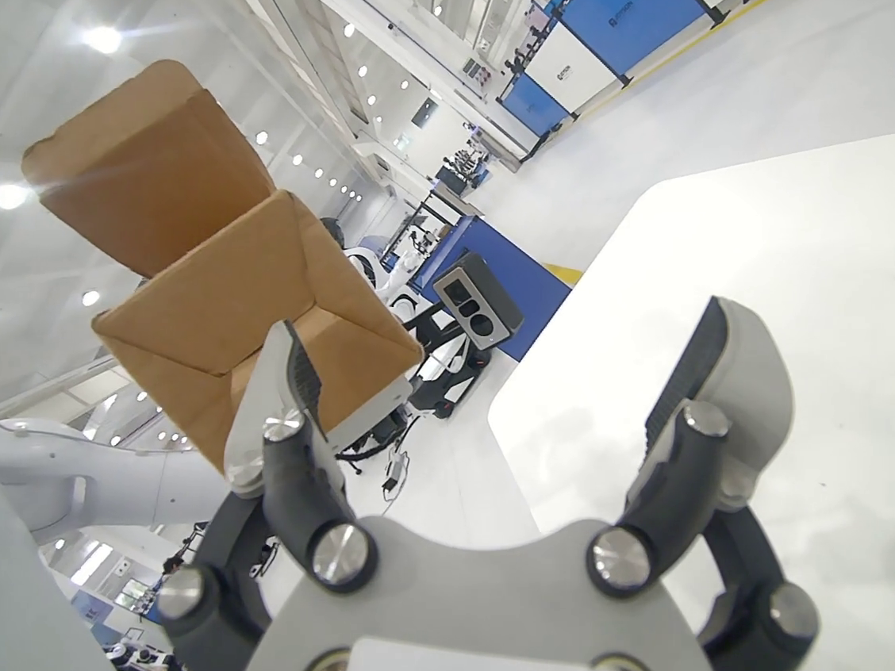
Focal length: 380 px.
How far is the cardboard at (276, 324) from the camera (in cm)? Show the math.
Actual size ≈ 8.7 cm
Endpoints: (165, 411), (353, 266)
Size in the image = √((353 − 165)² + (411 − 266)²) = 237 px
Distance from the camera = focal length × actual size / size in the image = 380 × 8.7 / 237 = 13.9 cm
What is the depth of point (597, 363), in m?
0.579
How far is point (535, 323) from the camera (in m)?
1.613
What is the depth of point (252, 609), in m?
0.065
